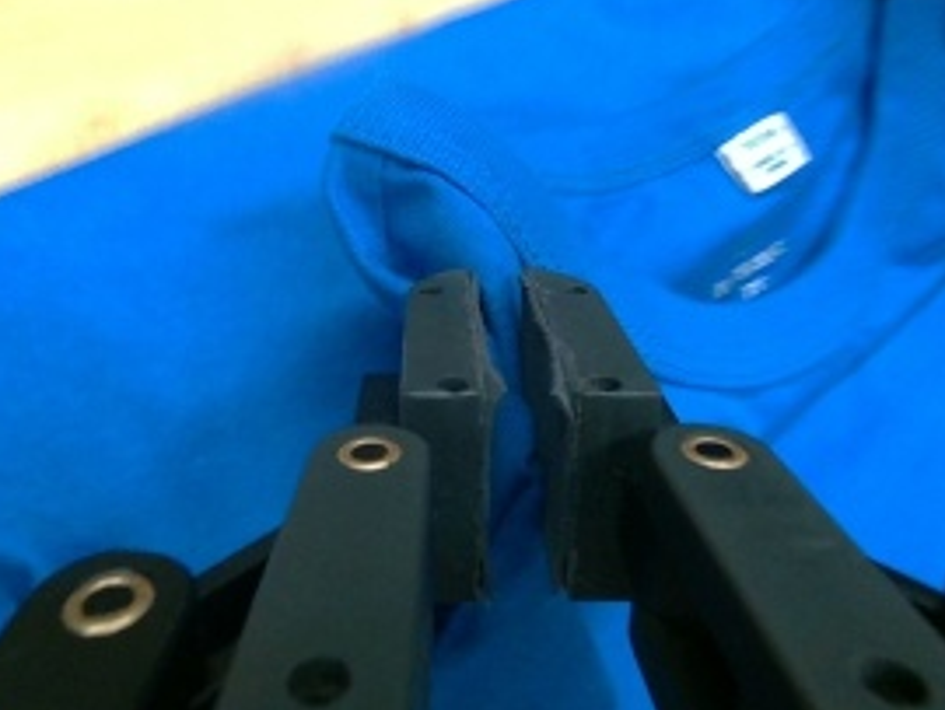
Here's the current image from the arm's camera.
Hooking the blue cloth at x=50, y=389 and towing it leftward across the picture would take it which way, away from the centre or toward the centre?
Away from the centre.
Drag the small white tag at x=764, y=152 horizontally toward the nearest side edge of the frame. Which of its sides is at the back, left or right?
Left.
If you had to point to where the small white tag at x=764, y=152 isn't, would you point left or right of centre?
Left.
